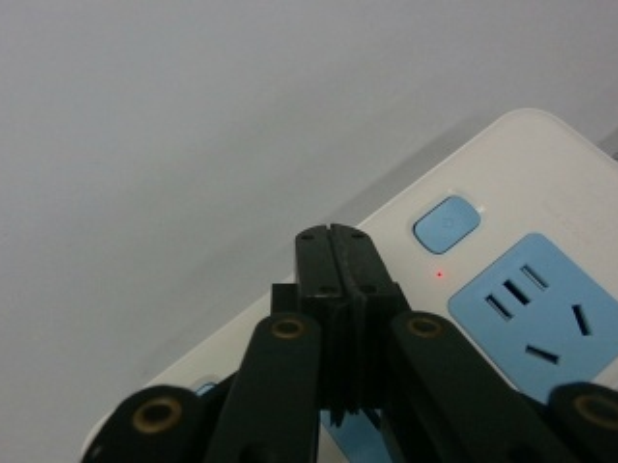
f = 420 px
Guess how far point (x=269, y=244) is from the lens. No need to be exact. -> 155 mm
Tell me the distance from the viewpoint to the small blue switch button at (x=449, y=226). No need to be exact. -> 121 mm
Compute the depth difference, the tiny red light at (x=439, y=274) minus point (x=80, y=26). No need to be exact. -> -90 mm
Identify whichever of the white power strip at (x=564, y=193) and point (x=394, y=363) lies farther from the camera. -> The white power strip at (x=564, y=193)
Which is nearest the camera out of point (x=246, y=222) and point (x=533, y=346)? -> Point (x=533, y=346)
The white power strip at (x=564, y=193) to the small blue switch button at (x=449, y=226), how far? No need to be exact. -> 35 mm
